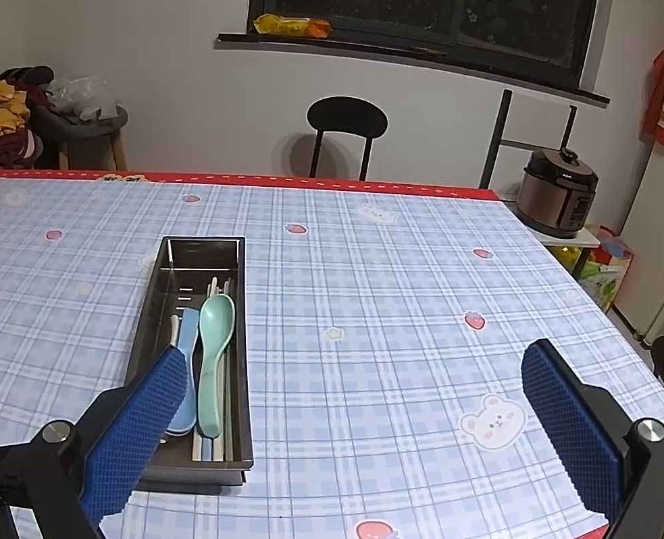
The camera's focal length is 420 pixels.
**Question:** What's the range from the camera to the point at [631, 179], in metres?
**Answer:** 1.65m

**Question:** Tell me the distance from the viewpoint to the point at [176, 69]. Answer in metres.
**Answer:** 1.21m

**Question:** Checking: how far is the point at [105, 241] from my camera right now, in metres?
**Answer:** 0.49m

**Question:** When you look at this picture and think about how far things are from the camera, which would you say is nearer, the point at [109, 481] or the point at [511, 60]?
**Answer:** the point at [109, 481]

